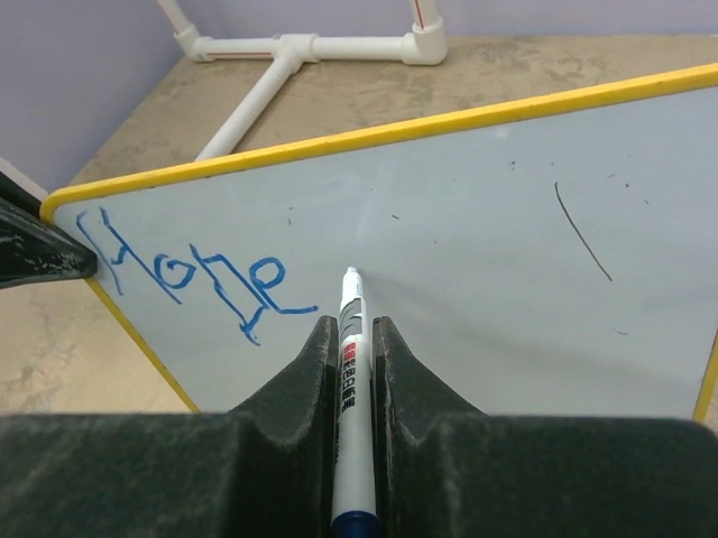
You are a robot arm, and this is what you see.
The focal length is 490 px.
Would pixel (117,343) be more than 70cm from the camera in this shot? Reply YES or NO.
NO

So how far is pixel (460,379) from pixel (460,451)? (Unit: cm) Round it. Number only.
22

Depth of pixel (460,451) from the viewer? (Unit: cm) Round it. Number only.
3

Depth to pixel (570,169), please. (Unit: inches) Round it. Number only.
7

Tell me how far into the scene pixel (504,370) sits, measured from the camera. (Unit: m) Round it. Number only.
0.24

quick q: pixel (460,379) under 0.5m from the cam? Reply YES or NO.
YES

